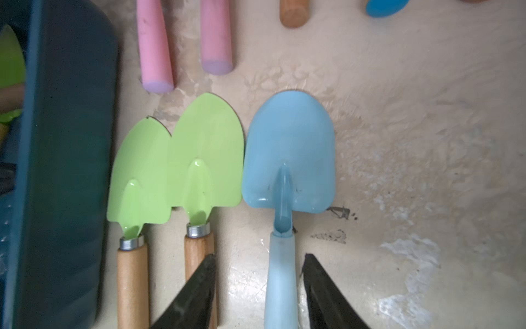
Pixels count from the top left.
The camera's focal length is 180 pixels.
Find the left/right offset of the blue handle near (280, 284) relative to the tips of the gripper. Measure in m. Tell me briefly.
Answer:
That's 0.013m to the right.
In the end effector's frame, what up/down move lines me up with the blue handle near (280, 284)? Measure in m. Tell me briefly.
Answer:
Go 0.036m down.
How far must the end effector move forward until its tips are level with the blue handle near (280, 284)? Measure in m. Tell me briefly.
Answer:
Around 0.015m to go.
